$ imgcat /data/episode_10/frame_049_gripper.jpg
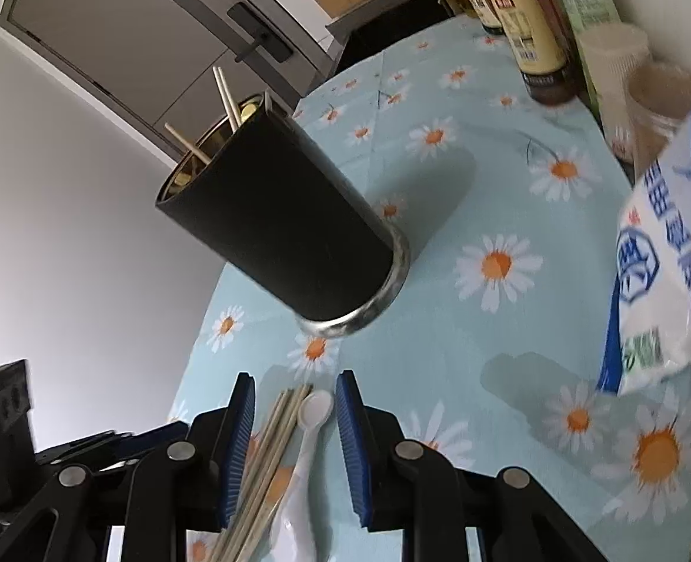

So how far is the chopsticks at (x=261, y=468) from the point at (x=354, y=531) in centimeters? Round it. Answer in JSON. {"result_cm": 10}
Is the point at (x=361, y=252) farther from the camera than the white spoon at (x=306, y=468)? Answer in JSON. {"result": true}
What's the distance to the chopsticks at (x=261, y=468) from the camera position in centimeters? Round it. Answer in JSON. {"result_cm": 24}
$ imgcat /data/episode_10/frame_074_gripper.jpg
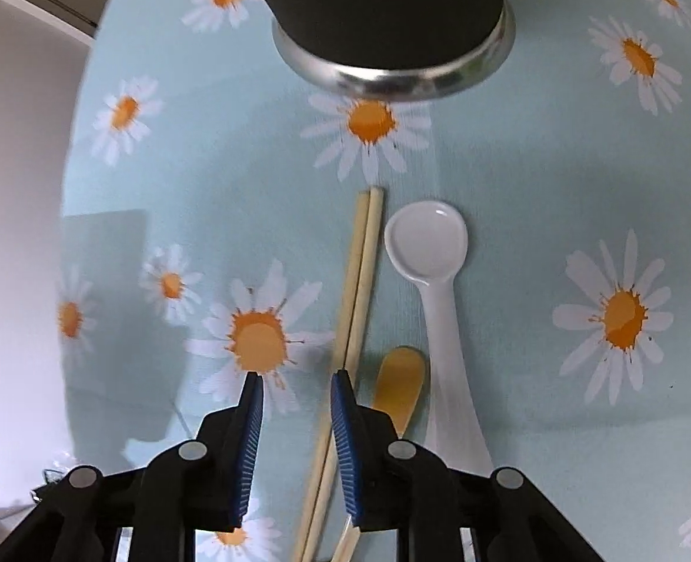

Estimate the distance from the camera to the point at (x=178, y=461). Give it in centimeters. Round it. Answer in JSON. {"result_cm": 7}
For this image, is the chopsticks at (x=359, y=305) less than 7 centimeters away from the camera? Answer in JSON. {"result": false}
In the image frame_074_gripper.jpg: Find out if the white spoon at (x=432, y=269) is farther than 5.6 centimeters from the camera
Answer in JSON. {"result": true}
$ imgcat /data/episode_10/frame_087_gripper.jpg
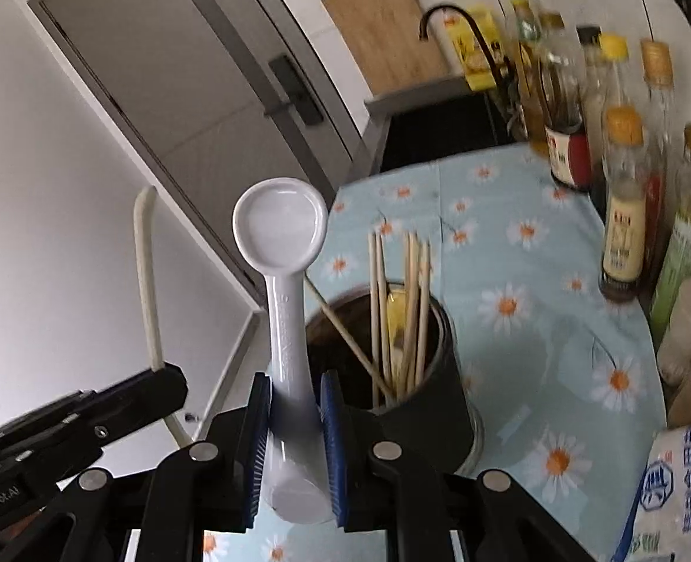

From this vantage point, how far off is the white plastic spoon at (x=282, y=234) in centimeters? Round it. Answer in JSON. {"result_cm": 11}
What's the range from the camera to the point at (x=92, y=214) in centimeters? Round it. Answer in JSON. {"result_cm": 119}
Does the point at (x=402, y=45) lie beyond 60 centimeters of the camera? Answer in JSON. {"result": true}
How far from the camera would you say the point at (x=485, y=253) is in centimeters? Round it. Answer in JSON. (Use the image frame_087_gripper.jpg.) {"result_cm": 45}
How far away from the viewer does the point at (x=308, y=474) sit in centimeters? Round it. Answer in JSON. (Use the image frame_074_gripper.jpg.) {"result_cm": 14}
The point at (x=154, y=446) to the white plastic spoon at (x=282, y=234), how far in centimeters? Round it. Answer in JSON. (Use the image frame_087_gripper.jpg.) {"result_cm": 159}
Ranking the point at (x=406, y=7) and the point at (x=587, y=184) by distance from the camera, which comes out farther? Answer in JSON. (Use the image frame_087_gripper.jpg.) {"result": "point at (x=406, y=7)"}
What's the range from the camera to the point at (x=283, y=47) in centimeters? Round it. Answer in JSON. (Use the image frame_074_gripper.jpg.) {"result_cm": 14}
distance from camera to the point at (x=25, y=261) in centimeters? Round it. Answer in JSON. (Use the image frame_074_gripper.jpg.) {"result_cm": 91}
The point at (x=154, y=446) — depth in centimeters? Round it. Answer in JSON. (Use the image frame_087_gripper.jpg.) {"result_cm": 128}
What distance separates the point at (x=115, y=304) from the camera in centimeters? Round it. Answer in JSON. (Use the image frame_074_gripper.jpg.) {"result_cm": 17}
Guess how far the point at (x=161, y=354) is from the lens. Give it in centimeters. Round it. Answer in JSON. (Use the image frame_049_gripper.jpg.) {"result_cm": 140}
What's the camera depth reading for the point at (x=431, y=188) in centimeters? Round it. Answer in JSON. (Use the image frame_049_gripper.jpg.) {"result_cm": 31}
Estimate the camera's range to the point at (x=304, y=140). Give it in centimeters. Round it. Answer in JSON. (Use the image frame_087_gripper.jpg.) {"result_cm": 125}
